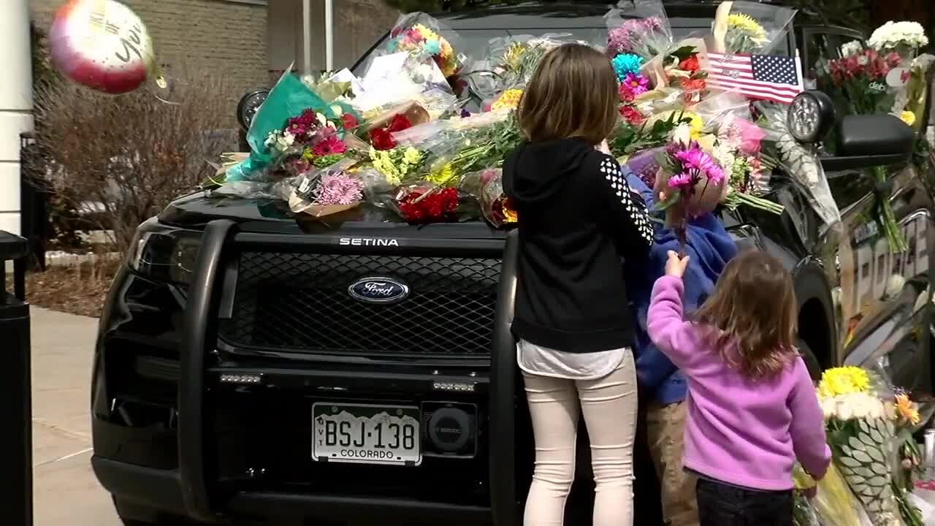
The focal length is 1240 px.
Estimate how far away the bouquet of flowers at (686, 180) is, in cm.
344.3
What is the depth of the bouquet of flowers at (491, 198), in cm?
370.7
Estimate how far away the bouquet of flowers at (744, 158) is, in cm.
390.0
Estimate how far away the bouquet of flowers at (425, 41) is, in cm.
527.7
